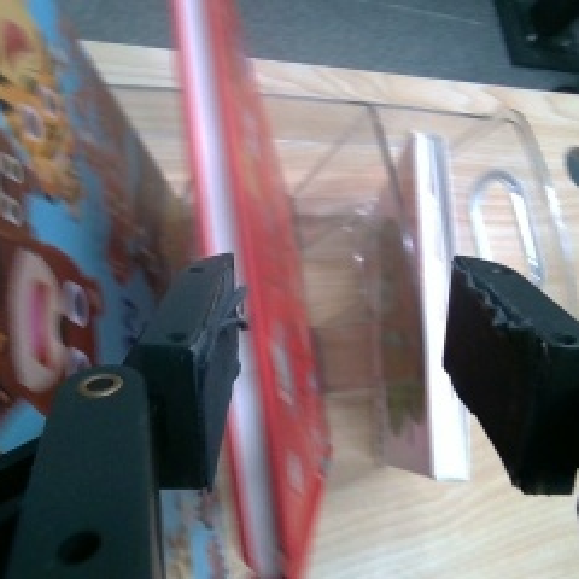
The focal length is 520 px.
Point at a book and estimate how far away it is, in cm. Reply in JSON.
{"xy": [420, 411], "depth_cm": 25.4}
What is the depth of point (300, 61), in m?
1.274
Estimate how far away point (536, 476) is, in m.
0.081
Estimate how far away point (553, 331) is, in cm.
7.6
